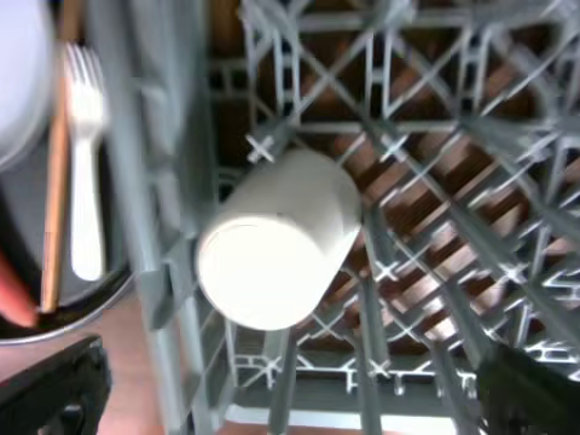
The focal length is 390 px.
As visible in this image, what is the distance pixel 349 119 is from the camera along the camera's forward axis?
231 mm

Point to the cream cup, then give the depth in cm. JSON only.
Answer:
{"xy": [273, 243], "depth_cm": 15.8}

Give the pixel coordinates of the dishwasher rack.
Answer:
(489, 145)

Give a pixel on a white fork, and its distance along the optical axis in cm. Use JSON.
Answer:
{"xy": [86, 170], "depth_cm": 25.9}

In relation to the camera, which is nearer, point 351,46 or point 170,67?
point 170,67

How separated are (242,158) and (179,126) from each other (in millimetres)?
59

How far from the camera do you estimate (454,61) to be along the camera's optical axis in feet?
0.69

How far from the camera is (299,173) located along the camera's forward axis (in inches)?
7.68

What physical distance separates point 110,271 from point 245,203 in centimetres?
17.8

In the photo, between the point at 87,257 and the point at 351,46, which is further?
the point at 87,257

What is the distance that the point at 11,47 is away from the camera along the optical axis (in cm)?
24.2

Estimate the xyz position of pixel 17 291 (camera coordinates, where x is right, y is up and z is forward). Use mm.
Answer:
(-206, -56, 296)

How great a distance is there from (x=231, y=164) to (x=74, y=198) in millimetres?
115

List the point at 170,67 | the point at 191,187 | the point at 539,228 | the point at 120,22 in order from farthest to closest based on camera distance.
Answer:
the point at 539,228
the point at 191,187
the point at 170,67
the point at 120,22

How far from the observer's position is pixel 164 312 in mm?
193

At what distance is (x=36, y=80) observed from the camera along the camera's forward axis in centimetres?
24.7

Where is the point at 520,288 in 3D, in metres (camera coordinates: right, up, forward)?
(0.150, -0.046, 0.254)

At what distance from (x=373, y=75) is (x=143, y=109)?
125 mm

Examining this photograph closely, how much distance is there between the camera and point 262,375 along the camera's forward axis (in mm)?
301

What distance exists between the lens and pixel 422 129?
0.22m
